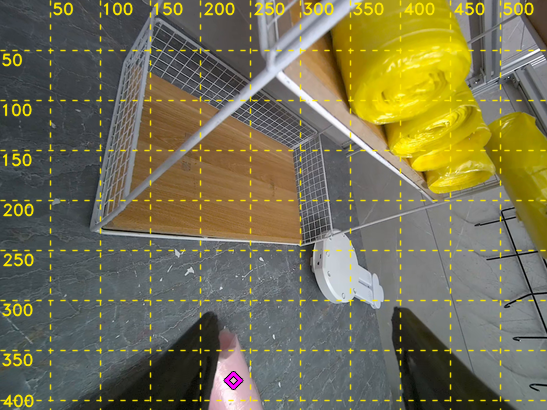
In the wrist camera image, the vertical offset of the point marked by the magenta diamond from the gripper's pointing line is 172 millimetres down.
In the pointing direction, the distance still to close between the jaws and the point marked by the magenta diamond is 67 millimetres.
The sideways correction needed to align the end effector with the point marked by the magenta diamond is 74 millimetres to the left.
